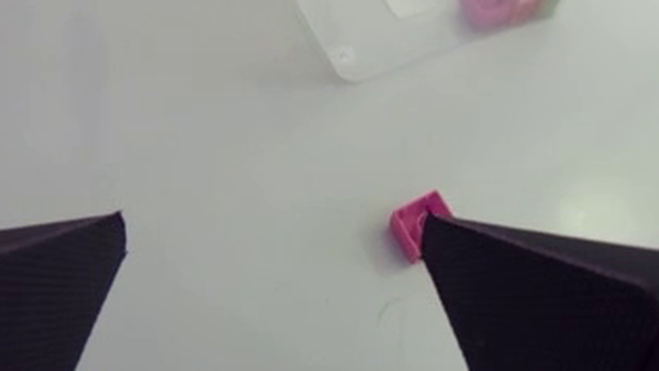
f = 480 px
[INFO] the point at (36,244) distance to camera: 7 cm
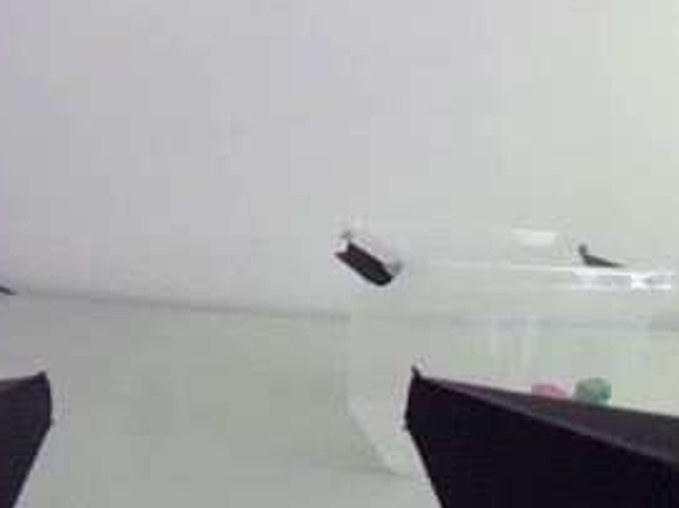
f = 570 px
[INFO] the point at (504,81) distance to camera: 81 cm
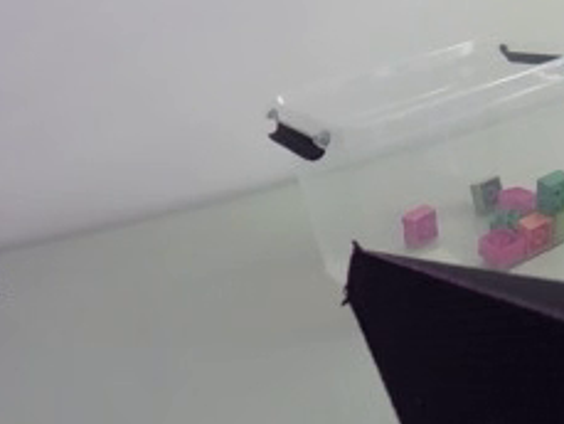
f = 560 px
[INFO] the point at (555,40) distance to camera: 87 cm
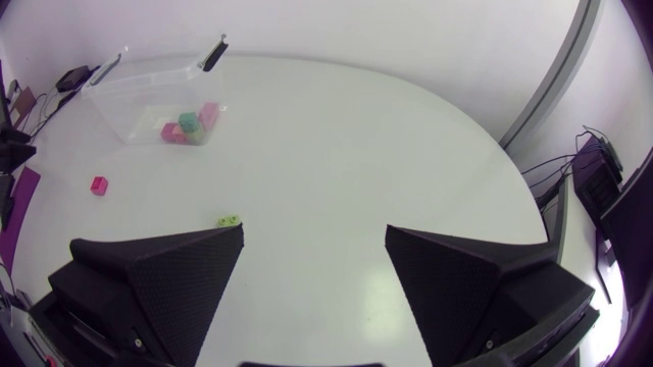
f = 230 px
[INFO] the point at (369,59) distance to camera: 62 cm
